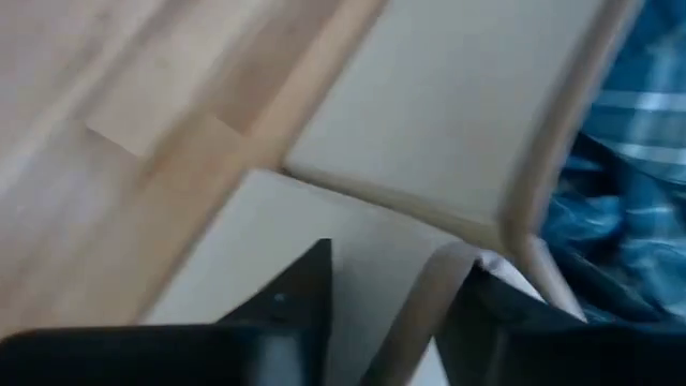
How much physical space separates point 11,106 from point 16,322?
126 millimetres

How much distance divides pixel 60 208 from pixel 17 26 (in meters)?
0.102

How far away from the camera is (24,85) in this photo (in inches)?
7.54

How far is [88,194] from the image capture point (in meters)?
0.212

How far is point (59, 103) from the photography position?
0.655ft

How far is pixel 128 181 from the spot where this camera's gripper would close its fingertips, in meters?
0.189

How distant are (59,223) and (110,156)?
0.050m

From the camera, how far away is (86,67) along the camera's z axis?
0.665ft

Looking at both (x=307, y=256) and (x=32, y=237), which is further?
(x=32, y=237)

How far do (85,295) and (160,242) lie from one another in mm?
53

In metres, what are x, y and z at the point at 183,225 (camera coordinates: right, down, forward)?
(-0.112, 0.022, 0.239)

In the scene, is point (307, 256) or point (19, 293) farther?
point (19, 293)

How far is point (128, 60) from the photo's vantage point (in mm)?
212

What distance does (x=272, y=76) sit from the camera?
0.831ft

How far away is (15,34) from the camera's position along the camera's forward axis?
7.38 inches

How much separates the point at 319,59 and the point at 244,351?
0.859 feet

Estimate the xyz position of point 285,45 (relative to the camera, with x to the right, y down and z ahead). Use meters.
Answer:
(-0.045, -0.109, 0.254)

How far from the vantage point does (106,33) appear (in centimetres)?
20.5

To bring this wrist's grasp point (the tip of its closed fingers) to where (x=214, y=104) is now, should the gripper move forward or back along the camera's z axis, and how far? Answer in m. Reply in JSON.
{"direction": "forward", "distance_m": 0.129}

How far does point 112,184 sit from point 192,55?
98 mm

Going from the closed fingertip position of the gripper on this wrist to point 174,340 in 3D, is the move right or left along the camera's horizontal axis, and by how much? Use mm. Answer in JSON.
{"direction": "left", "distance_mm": 28}

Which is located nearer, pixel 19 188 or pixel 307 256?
pixel 307 256

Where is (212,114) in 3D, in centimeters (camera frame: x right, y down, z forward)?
(-9.2, -5.5, 23.8)

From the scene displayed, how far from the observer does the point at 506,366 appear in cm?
5.8

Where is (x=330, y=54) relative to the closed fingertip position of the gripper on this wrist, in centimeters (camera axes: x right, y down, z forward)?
(-2.3, -12.8, 16.2)
